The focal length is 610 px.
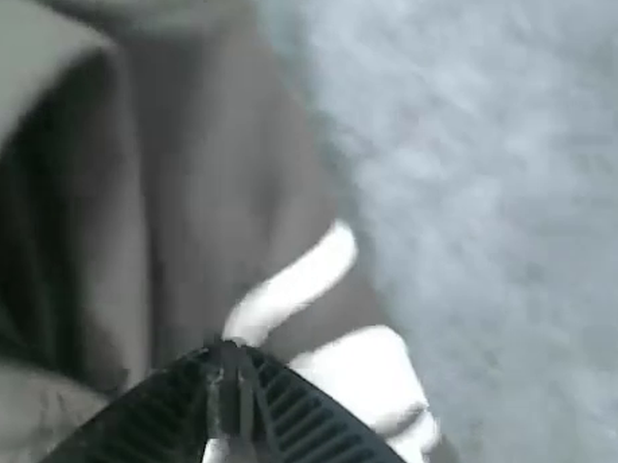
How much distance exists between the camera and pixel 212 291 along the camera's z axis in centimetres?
12.0

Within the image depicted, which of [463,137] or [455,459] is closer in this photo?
[463,137]

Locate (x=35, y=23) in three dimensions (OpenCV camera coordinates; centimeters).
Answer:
(-4.3, -3.3, 9.6)

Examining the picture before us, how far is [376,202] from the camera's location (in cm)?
11.6

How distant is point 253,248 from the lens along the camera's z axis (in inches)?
4.58

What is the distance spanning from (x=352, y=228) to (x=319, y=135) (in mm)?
19

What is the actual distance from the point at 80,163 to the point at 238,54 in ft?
0.110

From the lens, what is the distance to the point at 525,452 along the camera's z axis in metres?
0.141

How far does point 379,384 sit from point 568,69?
0.224 feet

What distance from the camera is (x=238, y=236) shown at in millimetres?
115

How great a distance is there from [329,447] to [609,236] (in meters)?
0.069

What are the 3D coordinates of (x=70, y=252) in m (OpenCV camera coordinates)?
(-0.045, 0.004, 0.112)

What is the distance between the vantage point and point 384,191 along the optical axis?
0.115 metres

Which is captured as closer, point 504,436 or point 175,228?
point 175,228

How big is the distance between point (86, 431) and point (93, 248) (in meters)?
0.033

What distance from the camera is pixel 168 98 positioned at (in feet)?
0.342

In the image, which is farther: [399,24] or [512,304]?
[512,304]

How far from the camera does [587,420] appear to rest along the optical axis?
0.457 feet

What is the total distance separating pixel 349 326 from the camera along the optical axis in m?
0.121

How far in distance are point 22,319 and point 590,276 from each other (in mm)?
114

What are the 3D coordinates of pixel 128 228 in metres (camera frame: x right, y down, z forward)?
(-0.033, -0.001, 0.110)
